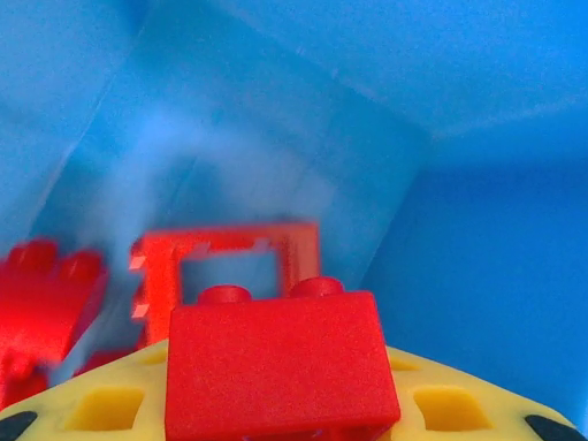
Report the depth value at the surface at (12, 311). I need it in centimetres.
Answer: The z-distance from the camera to the surface at (12, 311) is 12.6 centimetres.
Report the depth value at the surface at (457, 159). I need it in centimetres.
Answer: The z-distance from the camera to the surface at (457, 159) is 17.1 centimetres.
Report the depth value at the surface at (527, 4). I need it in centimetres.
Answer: The z-distance from the camera to the surface at (527, 4) is 10.6 centimetres.
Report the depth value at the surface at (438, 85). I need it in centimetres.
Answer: The z-distance from the camera to the surface at (438, 85) is 15.7 centimetres.
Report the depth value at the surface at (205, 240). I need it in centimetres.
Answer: The z-distance from the camera to the surface at (205, 240) is 14.3 centimetres.
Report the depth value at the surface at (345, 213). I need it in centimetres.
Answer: The z-distance from the camera to the surface at (345, 213) is 18.6 centimetres.
